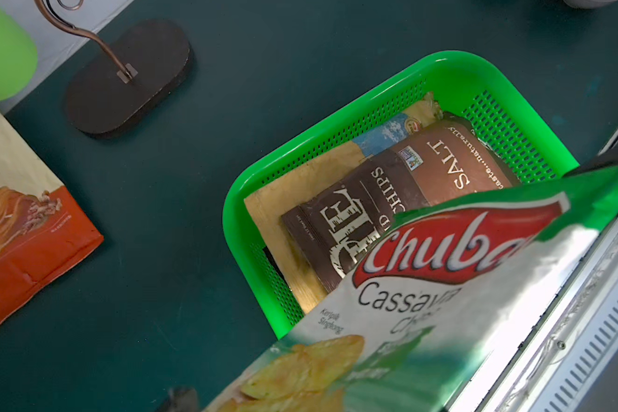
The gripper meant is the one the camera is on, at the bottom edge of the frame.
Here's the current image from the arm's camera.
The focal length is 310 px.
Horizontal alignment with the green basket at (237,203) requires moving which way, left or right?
Left
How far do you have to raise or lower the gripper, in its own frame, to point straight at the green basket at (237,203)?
4.6 cm down
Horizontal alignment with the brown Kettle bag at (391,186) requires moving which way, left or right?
Right
